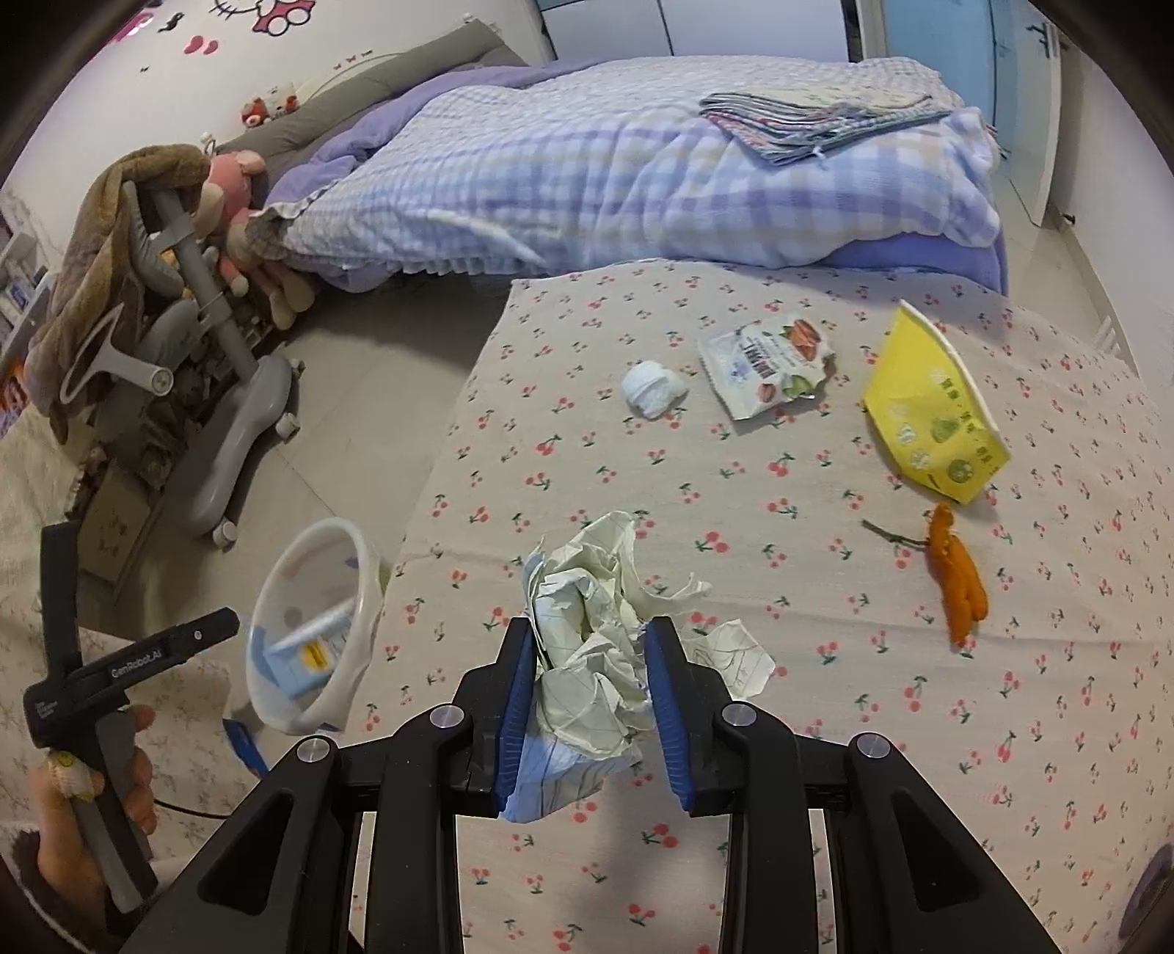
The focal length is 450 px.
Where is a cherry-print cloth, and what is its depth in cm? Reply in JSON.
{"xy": [760, 505], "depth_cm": 24.5}
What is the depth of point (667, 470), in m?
0.271
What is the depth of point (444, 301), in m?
1.056
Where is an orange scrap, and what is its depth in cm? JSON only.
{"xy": [963, 597], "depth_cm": 17.1}
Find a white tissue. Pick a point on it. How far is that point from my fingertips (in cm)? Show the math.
Where the fingertips would meet: pixel (594, 641), depth ~ 12.9 cm
White tissue: pixel (650, 385), depth ~ 28.1 cm
Ahead = object depth - fingertip depth = 28.1 - 12.9 = 15.2 cm
Right of the fingertips ~ 3.7 cm
Down from the fingertips ~ -12.1 cm
Total distance = sqrt(ahead**2 + right**2 + down**2) = sqrt(15.2**2 + 3.7**2 + (-12.1)**2) = 19.8 cm
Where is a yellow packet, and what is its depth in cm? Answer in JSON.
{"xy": [931, 415], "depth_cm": 19.8}
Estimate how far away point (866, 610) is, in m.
0.201
